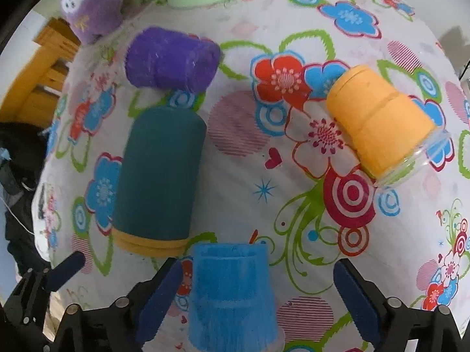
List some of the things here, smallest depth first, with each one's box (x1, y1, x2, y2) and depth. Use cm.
orange cup: [327, 65, 438, 180]; 9.9 cm
purple cup: [125, 27, 221, 94]; 11.5 cm
dark teal cylinder: [113, 106, 206, 257]; 12.2 cm

